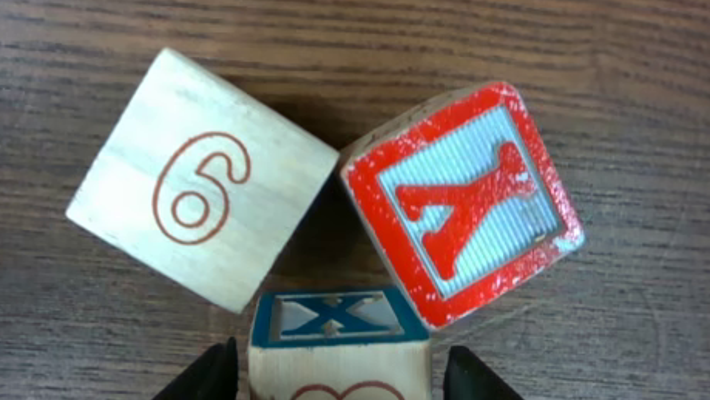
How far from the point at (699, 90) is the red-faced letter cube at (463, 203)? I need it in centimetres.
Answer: 7.3
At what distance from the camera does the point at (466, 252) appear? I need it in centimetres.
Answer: 8.0
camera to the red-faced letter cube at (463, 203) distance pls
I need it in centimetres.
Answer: 7.8
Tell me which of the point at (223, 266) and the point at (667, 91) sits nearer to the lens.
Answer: point at (223, 266)
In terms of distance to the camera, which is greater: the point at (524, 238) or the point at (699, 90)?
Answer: point at (699, 90)
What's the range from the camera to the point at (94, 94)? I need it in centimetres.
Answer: 9.8
